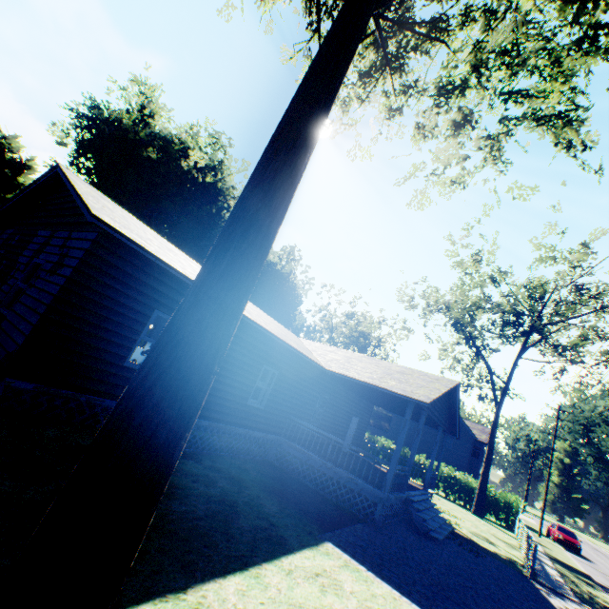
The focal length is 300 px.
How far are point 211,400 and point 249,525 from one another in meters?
4.26

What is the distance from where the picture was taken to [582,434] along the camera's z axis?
234ft

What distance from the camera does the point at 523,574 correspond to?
12531mm

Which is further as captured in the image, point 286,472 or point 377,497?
point 286,472

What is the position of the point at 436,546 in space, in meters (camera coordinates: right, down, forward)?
(4.81, 8.84, 11.12)

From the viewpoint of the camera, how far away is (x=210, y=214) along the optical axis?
40281 millimetres

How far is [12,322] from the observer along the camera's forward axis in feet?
22.8

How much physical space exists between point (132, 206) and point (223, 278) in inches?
1813

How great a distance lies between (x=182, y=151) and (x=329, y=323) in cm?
4071

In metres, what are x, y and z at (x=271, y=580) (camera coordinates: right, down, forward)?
(-0.55, 4.67, 5.14)

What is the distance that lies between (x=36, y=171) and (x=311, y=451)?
71.7 meters

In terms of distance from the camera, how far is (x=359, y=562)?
7.18m

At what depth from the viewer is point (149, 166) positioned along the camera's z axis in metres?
38.9

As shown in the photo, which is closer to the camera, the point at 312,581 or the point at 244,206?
the point at 244,206

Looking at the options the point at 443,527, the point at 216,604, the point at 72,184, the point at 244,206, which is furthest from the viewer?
the point at 443,527

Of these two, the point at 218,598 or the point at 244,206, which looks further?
the point at 218,598

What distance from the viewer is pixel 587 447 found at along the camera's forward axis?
242 ft

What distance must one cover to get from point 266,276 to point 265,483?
41.0 metres

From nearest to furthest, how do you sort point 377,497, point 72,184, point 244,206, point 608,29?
1. point 244,206
2. point 608,29
3. point 72,184
4. point 377,497

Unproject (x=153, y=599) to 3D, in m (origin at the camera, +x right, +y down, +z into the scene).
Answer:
(-1.88, 3.68, 3.79)

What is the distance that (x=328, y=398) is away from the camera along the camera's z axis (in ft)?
54.1

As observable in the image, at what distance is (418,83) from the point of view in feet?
42.3

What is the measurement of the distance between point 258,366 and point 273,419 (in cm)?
282
